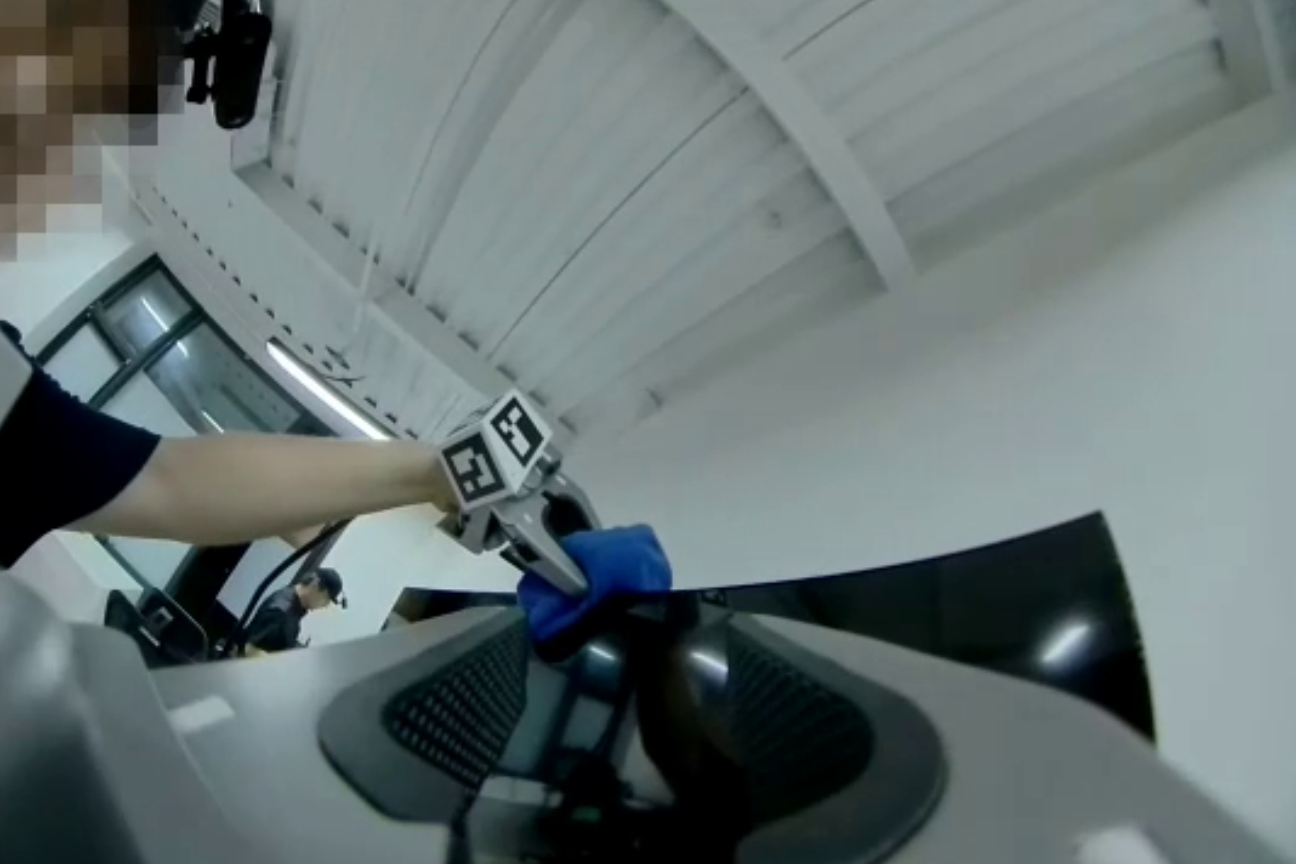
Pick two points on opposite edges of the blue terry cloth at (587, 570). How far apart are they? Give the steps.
True span: about 6.9 cm
Edges: (573, 535), (602, 604)
Span in pixels = sqrt((602 - 573)^2 + (604 - 535)^2) = 75 px
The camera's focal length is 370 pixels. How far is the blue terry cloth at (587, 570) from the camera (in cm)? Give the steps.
Distance = focal length * true span / span in pixels = 370 * 6.9 / 75 = 34.0 cm
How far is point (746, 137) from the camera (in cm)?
88.8
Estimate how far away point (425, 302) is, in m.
1.739
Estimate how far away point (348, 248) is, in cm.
151.6
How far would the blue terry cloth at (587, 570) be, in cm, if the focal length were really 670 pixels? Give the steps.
Distance = focal length * true span / span in pixels = 670 * 6.9 / 75 = 61.6 cm
